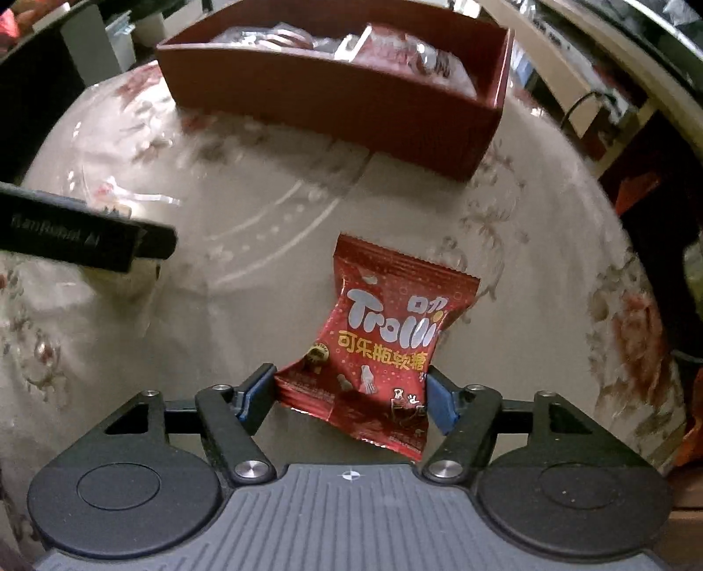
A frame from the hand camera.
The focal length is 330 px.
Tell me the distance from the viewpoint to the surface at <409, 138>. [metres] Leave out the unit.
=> 0.191
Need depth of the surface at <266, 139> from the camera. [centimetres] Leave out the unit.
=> 21.7
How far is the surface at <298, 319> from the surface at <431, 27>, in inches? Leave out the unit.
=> 12.0
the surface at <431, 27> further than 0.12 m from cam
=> yes
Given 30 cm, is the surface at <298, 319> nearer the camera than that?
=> yes
